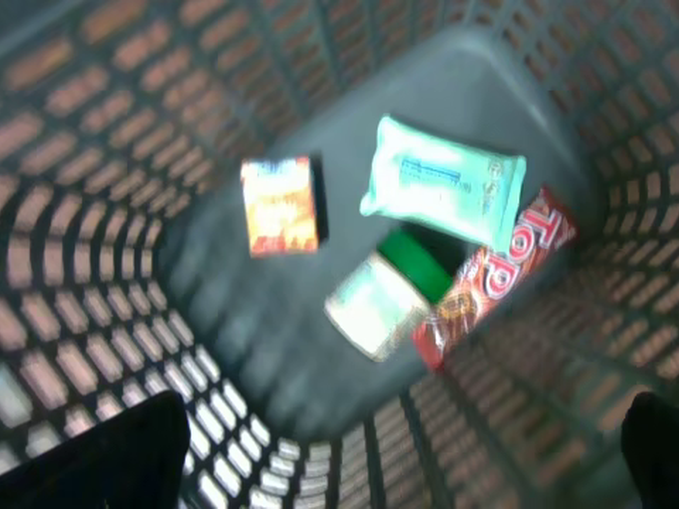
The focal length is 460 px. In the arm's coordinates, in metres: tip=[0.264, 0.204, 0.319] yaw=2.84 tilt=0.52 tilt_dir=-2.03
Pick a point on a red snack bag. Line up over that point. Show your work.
Red snack bag: at (498, 276)
Spot straight below the gripper: (371, 322)
Gap right in the image ≈ 0.106 m
Gap up in the image ≈ 0.035 m
Image right, in the arm's axes = (cos(yaw), sin(yaw)) = (cos(2.84), sin(2.84)) = (-0.955, 0.297)
Image up, in the arm's axes = (-sin(yaw), cos(yaw)) = (-0.297, -0.955)
Move = gap right · image right + gap up · image up = 0.106 · (-0.955, 0.297) + 0.035 · (-0.297, -0.955) = (-0.112, -0.002) m
Target = tip + move = (0.264, 0.204) + (-0.112, -0.002) = (0.152, 0.202) m
Length of the move = √((-0.112)² + (-0.002)²) = 0.112 m
Lined up before moving (within 0.02 m)? 0.112 ≥ 0.02, so no
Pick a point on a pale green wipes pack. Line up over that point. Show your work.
Pale green wipes pack: at (442, 176)
Spot straight below the gripper: (371, 322)
Gap right in the image ≈ 0.056 m
Gap up in the image ≈ 0.116 m
Image right, in the arm's axes = (cos(yaw), sin(yaw)) = (cos(2.84), sin(2.84)) = (-0.955, 0.297)
Image up, in the arm's axes = (-sin(yaw), cos(yaw)) = (-0.297, -0.955)
Move = gap right · image right + gap up · image up = 0.056 · (-0.955, 0.297) + 0.116 · (-0.297, -0.955) = (-0.088, -0.094) m
Target = tip + move = (0.264, 0.204) + (-0.088, -0.094) = (0.176, 0.110) m
Length of the move = √((-0.088)² + (-0.094)²) = 0.129 m
Lined up before moving (within 0.02 m)? 0.129 ≥ 0.02, so no
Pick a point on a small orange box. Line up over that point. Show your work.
Small orange box: at (282, 205)
Spot straight below the gripper: (371, 322)
Gap right in the image ≈ -0.072 m
Gap up in the image ≈ 0.089 m
Image right, in the arm's axes = (cos(yaw), sin(yaw)) = (cos(2.84), sin(2.84)) = (-0.955, 0.297)
Image up, in the arm's axes = (-sin(yaw), cos(yaw)) = (-0.297, -0.955)
Move = gap right · image right + gap up · image up = -0.072 · (-0.955, 0.297) + 0.089 · (-0.297, -0.955) = (0.042, -0.106) m
Target = tip + move = (0.264, 0.204) + (0.042, -0.106) = (0.306, 0.098) m
Length of the move = √(0.042² + (-0.106)²) = 0.114 m
Lined up before moving (within 0.02 m)? 0.114 ≥ 0.02, so no
